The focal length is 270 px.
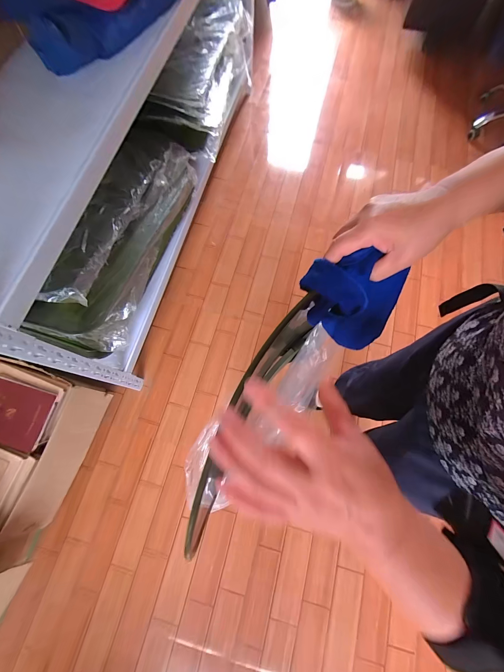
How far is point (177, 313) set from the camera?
4.203ft

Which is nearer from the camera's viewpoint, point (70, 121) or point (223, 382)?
point (70, 121)

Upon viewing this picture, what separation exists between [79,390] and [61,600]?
754 mm

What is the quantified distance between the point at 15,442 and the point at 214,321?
0.853m

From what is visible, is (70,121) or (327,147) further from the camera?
(327,147)

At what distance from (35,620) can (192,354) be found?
3.521ft

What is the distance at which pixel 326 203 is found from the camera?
1.551 m

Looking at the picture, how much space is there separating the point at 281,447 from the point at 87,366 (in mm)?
766

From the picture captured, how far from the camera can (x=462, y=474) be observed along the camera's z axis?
33.7cm

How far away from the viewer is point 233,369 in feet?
4.006

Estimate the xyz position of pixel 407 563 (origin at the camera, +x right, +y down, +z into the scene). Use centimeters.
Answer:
(10.8, 15.8, 18.6)

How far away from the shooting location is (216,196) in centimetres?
151.0

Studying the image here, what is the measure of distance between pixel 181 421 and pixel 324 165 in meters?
1.645

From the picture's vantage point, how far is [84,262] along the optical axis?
743 millimetres

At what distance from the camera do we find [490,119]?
157.9cm

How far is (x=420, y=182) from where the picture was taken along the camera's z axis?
6.496 feet

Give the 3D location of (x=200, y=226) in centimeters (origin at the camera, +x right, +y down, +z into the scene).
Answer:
(-27.7, -58.4, 142.8)

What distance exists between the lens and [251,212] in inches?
58.01

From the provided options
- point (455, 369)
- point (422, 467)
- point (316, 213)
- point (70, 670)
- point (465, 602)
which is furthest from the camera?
point (316, 213)

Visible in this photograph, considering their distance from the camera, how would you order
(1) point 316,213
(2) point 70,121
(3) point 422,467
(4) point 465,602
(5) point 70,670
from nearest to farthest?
(4) point 465,602 → (3) point 422,467 → (2) point 70,121 → (5) point 70,670 → (1) point 316,213

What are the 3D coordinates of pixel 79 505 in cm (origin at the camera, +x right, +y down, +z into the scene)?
(-67.8, 66.6, 105.3)

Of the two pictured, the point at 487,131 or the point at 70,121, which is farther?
the point at 487,131

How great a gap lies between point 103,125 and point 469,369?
1.072 meters
